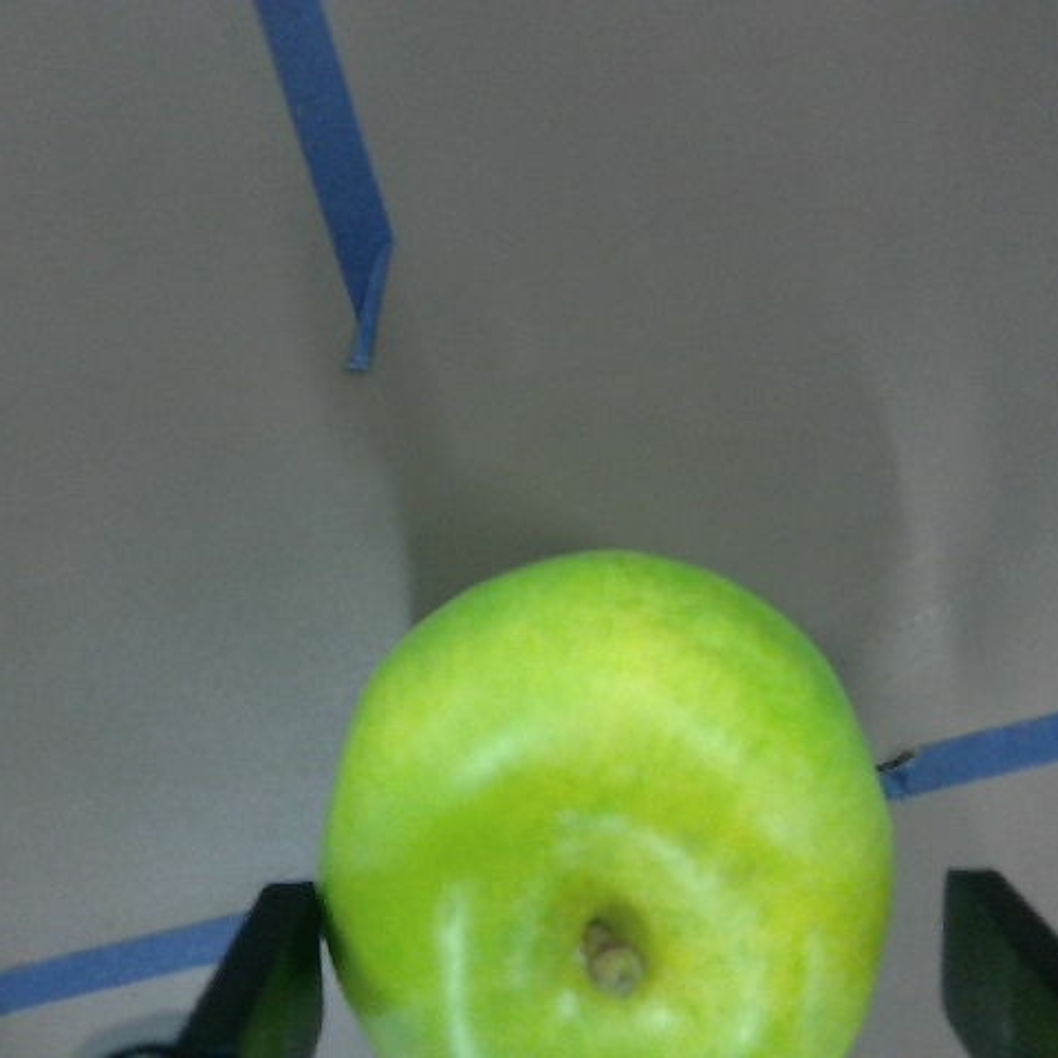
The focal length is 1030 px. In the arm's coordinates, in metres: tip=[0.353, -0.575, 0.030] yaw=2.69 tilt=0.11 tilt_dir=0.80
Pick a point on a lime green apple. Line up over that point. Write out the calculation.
Lime green apple: pixel (611, 832)
Going straight down, the gripper lands at: (624, 898)
Offset right in the picture ≈ -0.002 m
Offset up in the picture ≈ 0.028 m
Picture right, in the arm's axes = (cos(yaw), sin(yaw)) = (cos(2.69), sin(2.69)) = (-0.900, 0.436)
Picture up, in the arm's axes = (-sin(yaw), cos(yaw)) = (-0.436, -0.900)
Move = offset right × picture right + offset up × picture up = -0.002 × (-0.900, 0.436) + 0.028 × (-0.436, -0.900) = (-0.010, -0.026) m
New position = tip + move = (0.353, -0.575) + (-0.010, -0.026) = (0.343, -0.601) m
Length of the move = √((-0.010)² + (-0.026)²) = 0.028 m
Lined up to begin with (within 0.02 m)? 0.028 ≥ 0.02, so no
